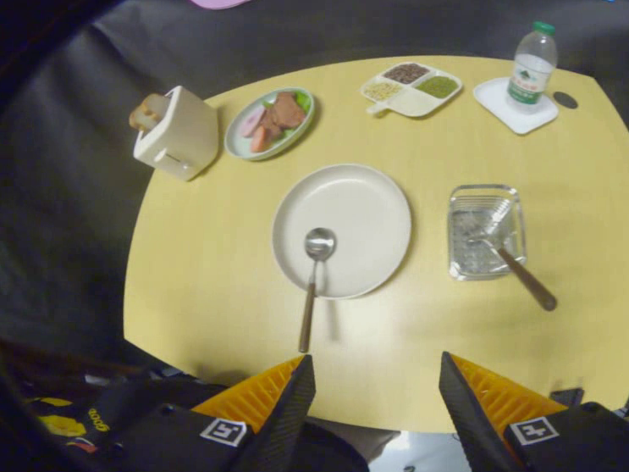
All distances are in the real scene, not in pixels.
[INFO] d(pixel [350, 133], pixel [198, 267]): 387 millimeters.
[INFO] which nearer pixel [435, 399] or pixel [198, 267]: Pixel [435, 399].
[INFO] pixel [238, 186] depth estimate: 519 millimeters.
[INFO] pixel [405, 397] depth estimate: 291 millimeters.
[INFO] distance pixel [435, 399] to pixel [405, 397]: 41 millimeters.
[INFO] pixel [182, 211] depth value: 565 millimeters.
